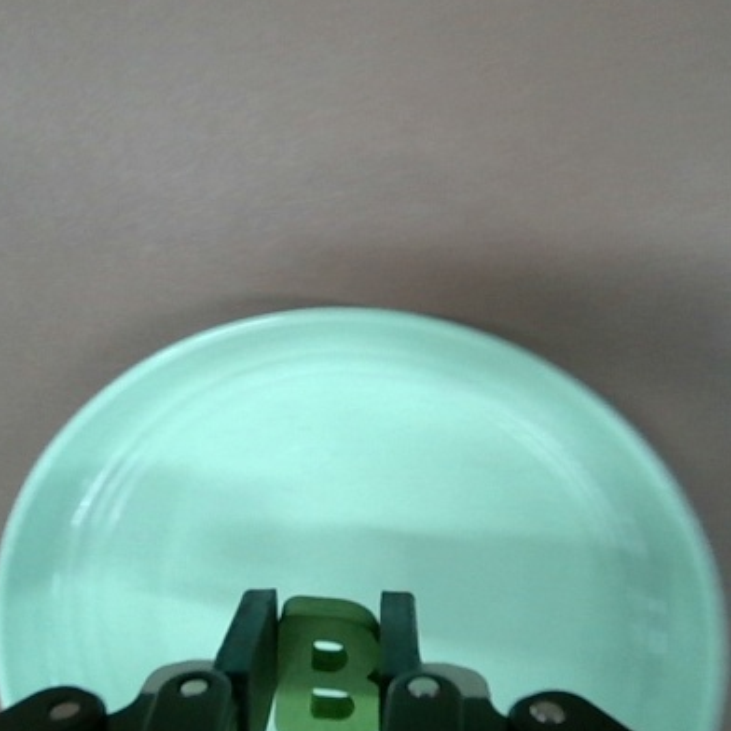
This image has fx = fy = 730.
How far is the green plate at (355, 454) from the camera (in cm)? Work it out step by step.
Actual span ≈ 18.0 cm
Opposite edges: (21, 490), (712, 556)
Span in the image = √((712 − 21)² + (556 − 490)²) = 694 px
Depth = focal length × actual span ÷ span in the image = 730 × 18.0 ÷ 694 = 18.9 cm
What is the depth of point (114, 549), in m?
0.21
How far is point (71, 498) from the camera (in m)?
0.20
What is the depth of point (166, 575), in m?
0.22
